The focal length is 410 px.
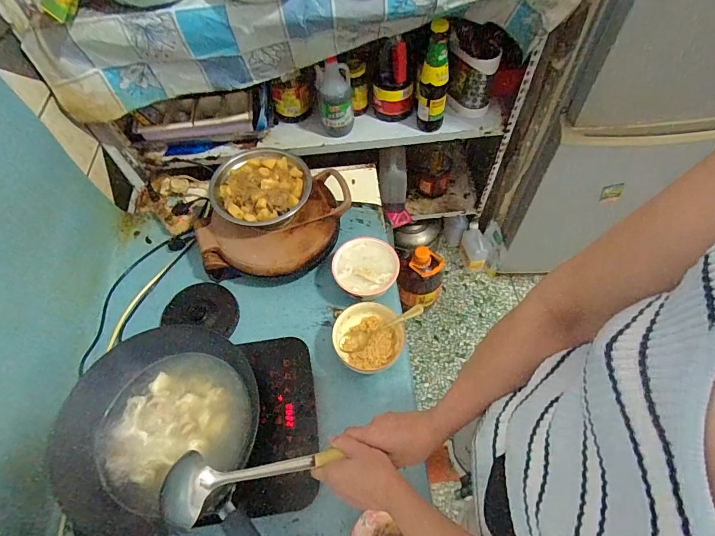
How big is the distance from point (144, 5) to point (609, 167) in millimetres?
1101

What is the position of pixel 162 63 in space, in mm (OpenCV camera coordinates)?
(-391, -411, 819)

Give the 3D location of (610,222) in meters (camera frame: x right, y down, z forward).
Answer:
(0.774, -0.139, 1.244)

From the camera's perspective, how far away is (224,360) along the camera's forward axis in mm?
754

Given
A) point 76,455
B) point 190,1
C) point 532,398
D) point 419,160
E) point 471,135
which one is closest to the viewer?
point 532,398

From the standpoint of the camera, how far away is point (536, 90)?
96.7cm

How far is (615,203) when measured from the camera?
1.16 meters

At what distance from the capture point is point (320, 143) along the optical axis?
1.07m

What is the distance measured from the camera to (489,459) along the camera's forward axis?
398 mm

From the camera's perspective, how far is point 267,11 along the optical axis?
2.410 ft

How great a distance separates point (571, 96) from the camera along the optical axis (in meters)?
0.97

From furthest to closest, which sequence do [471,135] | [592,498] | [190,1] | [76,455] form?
[471,135]
[190,1]
[76,455]
[592,498]

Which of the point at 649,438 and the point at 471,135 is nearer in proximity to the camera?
the point at 649,438

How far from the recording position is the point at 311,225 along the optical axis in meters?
0.86

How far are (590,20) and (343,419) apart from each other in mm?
929

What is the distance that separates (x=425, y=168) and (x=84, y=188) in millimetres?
955

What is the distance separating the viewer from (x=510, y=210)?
1290 millimetres

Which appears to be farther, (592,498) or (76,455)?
(76,455)

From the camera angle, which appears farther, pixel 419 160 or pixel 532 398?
pixel 419 160

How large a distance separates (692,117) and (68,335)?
1393mm

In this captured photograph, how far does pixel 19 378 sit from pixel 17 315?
10.6 cm

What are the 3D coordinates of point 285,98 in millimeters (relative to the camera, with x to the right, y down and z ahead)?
(-183, -431, 1037)

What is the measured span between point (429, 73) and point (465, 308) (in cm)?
84.7
